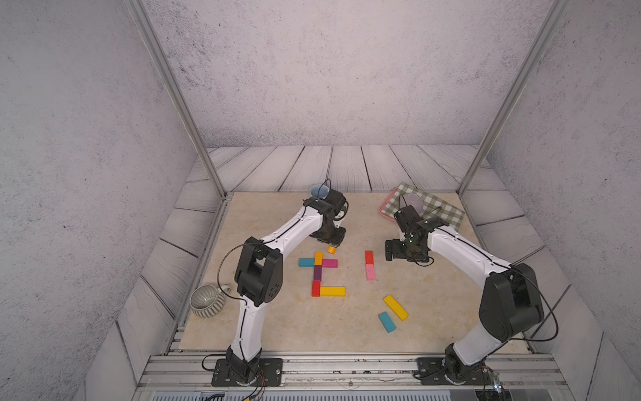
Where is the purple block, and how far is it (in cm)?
(317, 269), 96.2 cm
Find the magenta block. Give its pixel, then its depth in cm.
(327, 263), 98.4 cm
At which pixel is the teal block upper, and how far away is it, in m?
(303, 261), 0.981 m
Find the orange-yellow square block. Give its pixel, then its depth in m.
(318, 254), 1.005 m
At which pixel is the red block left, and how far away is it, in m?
(315, 284), 0.933 m
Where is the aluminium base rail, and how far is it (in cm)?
(541, 377), 74.0 cm
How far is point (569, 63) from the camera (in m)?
0.71
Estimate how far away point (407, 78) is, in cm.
87.4
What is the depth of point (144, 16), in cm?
72.2
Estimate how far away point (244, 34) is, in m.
0.78
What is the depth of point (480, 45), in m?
0.80
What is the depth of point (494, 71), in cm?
85.8
